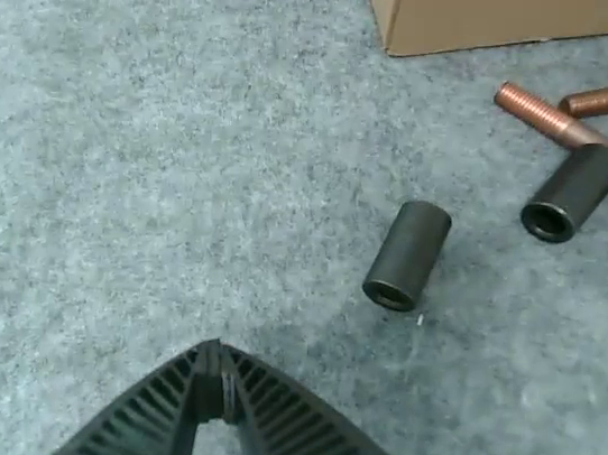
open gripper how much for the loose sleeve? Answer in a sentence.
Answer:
The width across the loose sleeve works out to 1.7 centimeters.
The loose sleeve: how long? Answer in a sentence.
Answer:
A ruler laid along the loose sleeve would read about 3.7 centimeters.
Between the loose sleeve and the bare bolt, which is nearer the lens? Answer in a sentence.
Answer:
Of the bare bolt and the loose sleeve, the shallower in depth is the loose sleeve.
